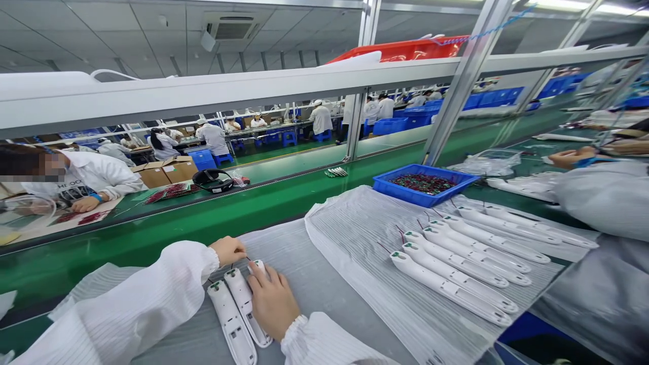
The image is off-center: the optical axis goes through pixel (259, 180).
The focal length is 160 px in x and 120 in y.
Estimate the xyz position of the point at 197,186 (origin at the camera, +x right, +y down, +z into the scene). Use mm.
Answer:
(-339, 43, 881)

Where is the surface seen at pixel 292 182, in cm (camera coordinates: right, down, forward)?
(16.2, 1.1, 77.1)

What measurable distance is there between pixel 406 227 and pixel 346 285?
10.30 inches

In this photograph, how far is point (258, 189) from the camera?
2.500 feet

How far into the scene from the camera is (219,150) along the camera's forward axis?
3440 millimetres

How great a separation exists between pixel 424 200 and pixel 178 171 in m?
1.96

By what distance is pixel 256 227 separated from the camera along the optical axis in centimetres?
51.6

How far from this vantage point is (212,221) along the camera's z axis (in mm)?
571

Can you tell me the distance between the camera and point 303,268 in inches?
13.74

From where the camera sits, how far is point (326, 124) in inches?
161.37

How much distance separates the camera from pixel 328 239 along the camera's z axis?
41.2cm

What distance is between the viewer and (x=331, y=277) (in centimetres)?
32.4

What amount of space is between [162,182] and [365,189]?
6.214ft

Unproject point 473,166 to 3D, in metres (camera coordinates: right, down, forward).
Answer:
(0.870, -0.076, 0.649)

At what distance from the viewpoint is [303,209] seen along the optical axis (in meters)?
0.59

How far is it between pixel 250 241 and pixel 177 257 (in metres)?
0.22
